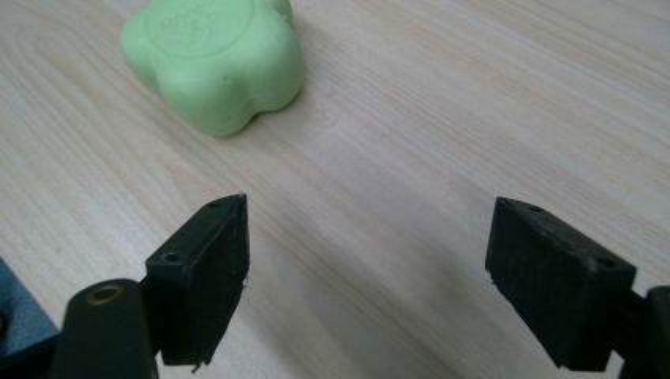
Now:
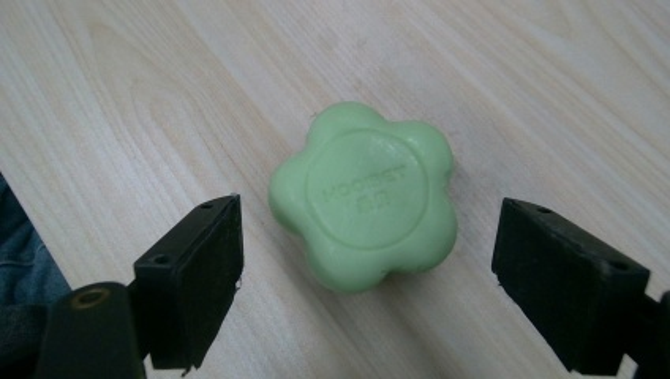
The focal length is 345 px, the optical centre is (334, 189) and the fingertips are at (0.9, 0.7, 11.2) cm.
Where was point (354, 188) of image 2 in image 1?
[189, 15]
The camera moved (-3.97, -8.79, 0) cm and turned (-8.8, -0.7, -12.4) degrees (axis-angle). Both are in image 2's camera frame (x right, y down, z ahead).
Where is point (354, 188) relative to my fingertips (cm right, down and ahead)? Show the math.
Match in image 1: (189, 15)
Lens distortion: small
Without the rotation = (189, 15) rotated by (8.8, 0.7, 12.4) degrees = (230, -87)
Parallax in y = -87 - 188 = -275 px
Pixels from centre = -87 - 189 = -276 px
Depth = (focal length * move down - pixels from centre * move ahead) / parallax = (345 * (-8.79) - (-276) * 0) / (-275) = (-3032.55 - 0) / (-275) = -3032.55 / (-275) = 11.0 cm
Right of the camera = (x - centre x) * depth / focal length = (354 - 334) * 11.0 / 345 = 0.6 cm
Down from the camera = (y - centre y) * depth / focal length = (188 - 189) * 11.0 / 345 = 0.0 cm
Offset = (right, down, depth) - fingertips = (0.6, 0.0, 11.0) - (0.9, 0.7, 11.2) = (-0.3, -0.7, -0.2) cm
If I closed now, would that point be between the fingertips? yes
